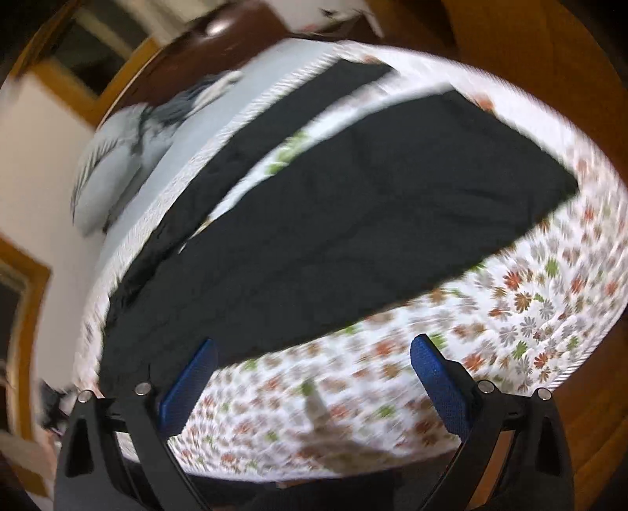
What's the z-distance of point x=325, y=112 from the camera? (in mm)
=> 287 mm.
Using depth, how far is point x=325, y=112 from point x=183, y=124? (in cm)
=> 130.7 cm.
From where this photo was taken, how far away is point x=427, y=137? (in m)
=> 0.180 m.
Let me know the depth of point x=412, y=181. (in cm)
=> 16.9 cm.
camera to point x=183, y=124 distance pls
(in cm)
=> 110.5 cm.
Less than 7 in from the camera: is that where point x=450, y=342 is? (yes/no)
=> Yes.
